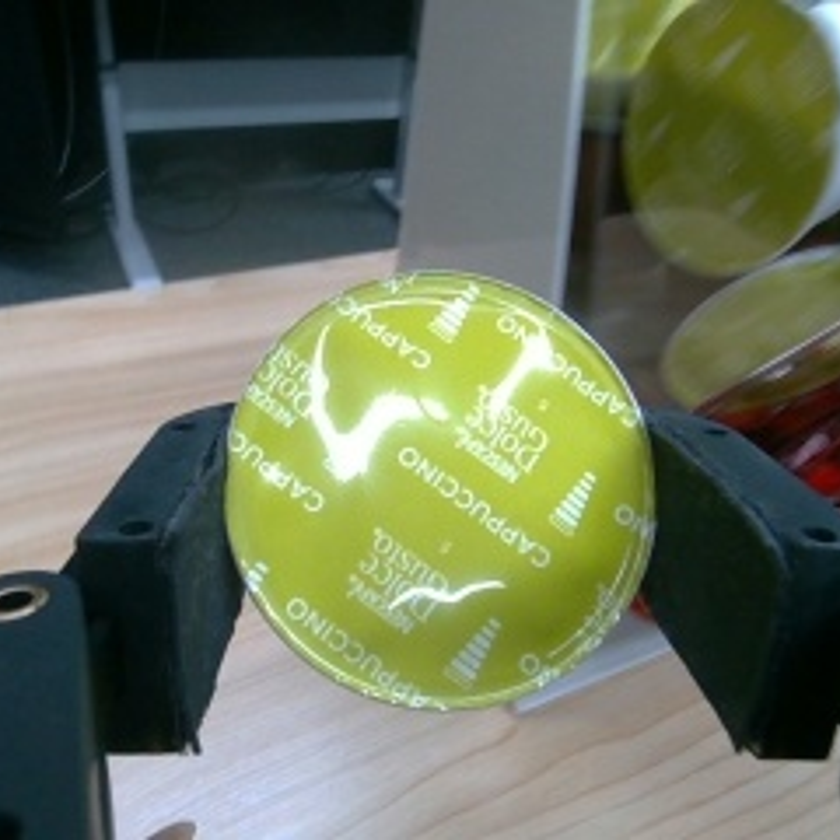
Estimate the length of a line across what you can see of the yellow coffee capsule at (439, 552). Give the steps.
True size ≈ 5.1 cm
Edge pixels: (439, 274), (439, 708)
Size in pixels = 708 - 274 = 434 px
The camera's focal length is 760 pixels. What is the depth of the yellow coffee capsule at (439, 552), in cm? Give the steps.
Depth = focal length × true size / size in pixels = 760 × 5.1 / 434 = 8.9 cm
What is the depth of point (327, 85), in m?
1.786
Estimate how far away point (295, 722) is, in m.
0.260
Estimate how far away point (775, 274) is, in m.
0.149
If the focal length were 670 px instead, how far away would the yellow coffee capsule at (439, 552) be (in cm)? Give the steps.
Depth = focal length × true size / size in pixels = 670 × 5.1 / 434 = 7.9 cm
